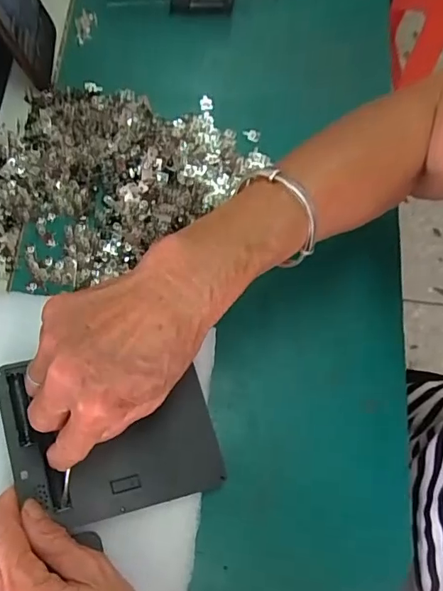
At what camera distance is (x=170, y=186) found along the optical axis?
0.39 meters

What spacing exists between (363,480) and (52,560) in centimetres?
23.3

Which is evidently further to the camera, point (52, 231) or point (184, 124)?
point (184, 124)

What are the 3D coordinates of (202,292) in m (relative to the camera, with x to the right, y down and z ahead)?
(-0.012, 0.000, 0.253)

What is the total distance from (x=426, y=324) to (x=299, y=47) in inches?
32.75

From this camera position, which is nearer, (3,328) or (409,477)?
(3,328)

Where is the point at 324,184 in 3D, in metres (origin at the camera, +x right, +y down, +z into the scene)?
(0.054, -0.059, 0.297)

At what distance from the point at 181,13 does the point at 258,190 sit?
29.1 centimetres

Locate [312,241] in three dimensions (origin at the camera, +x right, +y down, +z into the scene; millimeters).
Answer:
(49, -28, 302)

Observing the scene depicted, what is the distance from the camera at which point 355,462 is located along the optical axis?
1.196 feet

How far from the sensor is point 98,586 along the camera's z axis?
0.23 m

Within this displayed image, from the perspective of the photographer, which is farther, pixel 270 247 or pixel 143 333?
pixel 270 247

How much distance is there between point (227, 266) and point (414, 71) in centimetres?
116.2

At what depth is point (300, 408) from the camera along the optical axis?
36.9 centimetres

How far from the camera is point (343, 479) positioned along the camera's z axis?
36.1 centimetres

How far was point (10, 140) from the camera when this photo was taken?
1.297 feet

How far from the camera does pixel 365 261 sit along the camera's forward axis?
36.5 cm

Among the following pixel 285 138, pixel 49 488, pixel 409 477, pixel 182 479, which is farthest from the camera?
pixel 285 138

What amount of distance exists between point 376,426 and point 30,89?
15.38 inches

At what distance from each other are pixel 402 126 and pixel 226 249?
0.450 feet

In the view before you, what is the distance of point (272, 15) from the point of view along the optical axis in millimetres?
579

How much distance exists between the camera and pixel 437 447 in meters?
0.36

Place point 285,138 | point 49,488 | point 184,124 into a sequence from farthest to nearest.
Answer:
point 285,138 → point 184,124 → point 49,488
